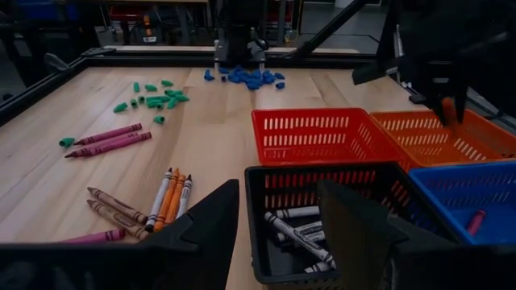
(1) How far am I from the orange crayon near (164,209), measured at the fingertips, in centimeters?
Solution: The orange crayon near (164,209) is 19.5 cm away.
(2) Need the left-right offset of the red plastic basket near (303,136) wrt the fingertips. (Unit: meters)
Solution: Roughly 0.049 m to the right for the red plastic basket near (303,136).
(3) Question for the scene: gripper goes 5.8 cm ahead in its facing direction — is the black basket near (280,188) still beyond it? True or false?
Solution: True
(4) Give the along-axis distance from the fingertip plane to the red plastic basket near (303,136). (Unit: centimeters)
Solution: About 25.0 cm, forward only.
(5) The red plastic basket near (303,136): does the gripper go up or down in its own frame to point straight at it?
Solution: In the gripper's own frame, pointing straight at the red plastic basket near (303,136) requires the gripper to move down.
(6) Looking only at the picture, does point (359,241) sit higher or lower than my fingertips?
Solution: In the picture, point (359,241) appears lower than the fingertips.
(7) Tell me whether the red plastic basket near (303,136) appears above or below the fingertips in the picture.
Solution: In the picture, the red plastic basket near (303,136) is above the fingertips.
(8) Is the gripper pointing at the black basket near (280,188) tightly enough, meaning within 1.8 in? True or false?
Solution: False
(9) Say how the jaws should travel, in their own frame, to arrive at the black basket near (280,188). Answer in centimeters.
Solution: In the end effector's frame, the offset from the fingertips to the black basket near (280,188) is 1.0 cm to the right, 7.3 cm down and 13.7 cm forward.
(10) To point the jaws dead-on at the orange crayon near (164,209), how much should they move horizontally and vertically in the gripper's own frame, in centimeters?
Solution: The in-plane displacement from the gripper axis to the orange crayon near (164,209) amounts to 10.8 cm to the left and 9.5 cm down.
